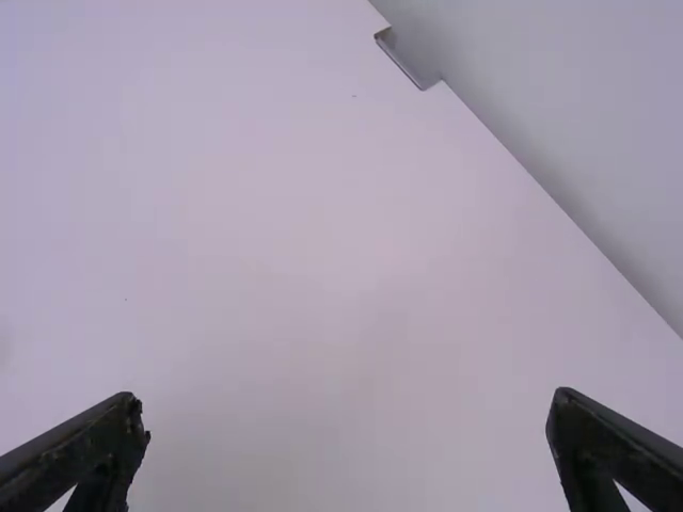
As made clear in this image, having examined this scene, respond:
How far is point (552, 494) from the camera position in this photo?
0.852 ft

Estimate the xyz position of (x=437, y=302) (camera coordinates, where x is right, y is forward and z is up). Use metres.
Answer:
(0.063, 0.281, -0.028)

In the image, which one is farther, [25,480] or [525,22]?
[525,22]

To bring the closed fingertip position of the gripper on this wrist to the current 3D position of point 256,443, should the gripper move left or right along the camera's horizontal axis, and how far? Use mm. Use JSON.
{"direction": "left", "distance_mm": 45}

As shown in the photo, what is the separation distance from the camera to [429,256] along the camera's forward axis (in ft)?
0.96

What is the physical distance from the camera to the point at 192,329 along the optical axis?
0.22m

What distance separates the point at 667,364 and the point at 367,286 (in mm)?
268

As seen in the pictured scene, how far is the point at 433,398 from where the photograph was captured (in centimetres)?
25.5

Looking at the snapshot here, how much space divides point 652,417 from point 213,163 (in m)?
0.36

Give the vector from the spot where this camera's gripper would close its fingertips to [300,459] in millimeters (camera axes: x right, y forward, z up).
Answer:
(-23, 122, -68)

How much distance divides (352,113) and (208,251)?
0.15m

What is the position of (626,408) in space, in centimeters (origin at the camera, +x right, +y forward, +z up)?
(21.0, 30.6, -10.9)

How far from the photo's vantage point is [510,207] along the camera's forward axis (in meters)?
0.34

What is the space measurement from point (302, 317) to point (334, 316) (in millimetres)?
20

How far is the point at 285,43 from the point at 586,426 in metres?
0.32

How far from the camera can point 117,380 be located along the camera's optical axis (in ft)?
0.66

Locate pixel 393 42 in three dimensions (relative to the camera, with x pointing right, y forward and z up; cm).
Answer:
(4.5, 37.2, 19.6)

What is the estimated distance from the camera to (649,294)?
0.38 meters

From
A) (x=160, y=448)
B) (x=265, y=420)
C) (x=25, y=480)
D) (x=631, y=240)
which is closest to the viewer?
(x=25, y=480)

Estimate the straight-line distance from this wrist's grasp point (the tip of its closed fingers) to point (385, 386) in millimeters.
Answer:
159

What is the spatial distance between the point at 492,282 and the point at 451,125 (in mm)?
138

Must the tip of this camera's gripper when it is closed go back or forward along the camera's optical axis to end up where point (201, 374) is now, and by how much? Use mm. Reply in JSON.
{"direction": "forward", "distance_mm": 120}

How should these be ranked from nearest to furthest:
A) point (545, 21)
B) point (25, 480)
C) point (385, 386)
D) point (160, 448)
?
point (25, 480) < point (160, 448) < point (385, 386) < point (545, 21)

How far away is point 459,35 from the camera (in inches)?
14.15

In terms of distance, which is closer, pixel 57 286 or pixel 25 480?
pixel 25 480

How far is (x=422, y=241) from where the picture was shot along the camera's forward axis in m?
0.29

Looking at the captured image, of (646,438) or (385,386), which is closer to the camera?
(646,438)
